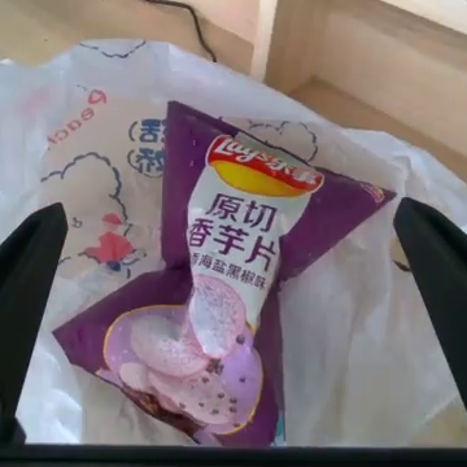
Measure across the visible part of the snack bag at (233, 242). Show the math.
Physical size ≈ 16.4 cm
Opposite edges: (153, 415), (278, 148)
Size in pixels = √((278 − 153)² + (415 − 148)²) = 295 px
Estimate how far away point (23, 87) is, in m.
0.24
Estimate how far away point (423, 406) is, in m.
0.23
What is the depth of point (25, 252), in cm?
9.7
